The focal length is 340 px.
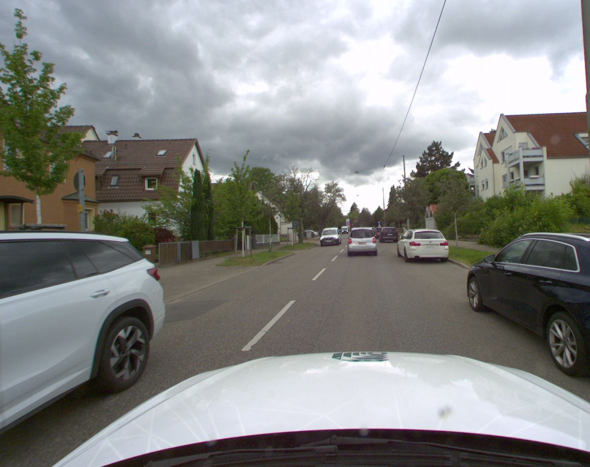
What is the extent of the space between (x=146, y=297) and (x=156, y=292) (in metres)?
0.19

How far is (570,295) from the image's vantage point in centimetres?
298

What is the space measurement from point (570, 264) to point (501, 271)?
4.35 ft

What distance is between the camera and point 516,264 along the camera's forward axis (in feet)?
13.7

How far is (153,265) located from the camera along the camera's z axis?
4.64m

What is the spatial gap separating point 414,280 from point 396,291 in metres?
1.92

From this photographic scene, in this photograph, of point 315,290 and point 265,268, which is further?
point 265,268

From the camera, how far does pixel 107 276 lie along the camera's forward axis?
12.5 ft

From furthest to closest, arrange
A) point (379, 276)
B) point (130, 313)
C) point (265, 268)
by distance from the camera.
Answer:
point (265, 268) > point (379, 276) > point (130, 313)

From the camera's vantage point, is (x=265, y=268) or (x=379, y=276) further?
(x=265, y=268)

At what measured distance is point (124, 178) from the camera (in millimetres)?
30113

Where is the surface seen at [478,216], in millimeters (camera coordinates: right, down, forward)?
(17628, -1554, 29741)

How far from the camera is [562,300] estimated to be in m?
3.08

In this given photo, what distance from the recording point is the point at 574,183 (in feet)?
74.0

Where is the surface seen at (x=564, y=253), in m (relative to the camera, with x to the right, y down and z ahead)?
(2.98, 0.23, 3.27)

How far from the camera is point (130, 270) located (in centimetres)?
418

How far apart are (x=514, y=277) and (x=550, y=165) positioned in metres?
32.3

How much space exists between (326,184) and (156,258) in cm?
5108

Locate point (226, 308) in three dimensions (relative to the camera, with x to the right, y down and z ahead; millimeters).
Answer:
(-1359, 1545, 7487)

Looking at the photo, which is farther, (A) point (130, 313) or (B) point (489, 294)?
(B) point (489, 294)

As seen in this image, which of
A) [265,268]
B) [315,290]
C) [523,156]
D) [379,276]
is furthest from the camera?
[523,156]

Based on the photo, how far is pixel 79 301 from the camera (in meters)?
3.35

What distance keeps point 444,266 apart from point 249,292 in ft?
24.8
